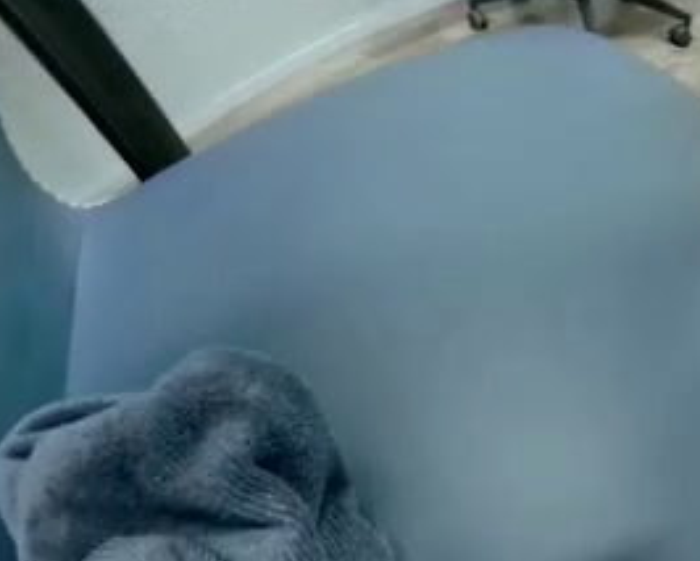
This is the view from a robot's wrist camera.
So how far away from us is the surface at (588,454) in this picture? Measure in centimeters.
Depth: 10.2 cm.
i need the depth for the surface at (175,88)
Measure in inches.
That's 45.8 in.
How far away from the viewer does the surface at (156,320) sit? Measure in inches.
Maybe 7.1 in.
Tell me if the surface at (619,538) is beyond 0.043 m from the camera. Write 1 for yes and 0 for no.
1
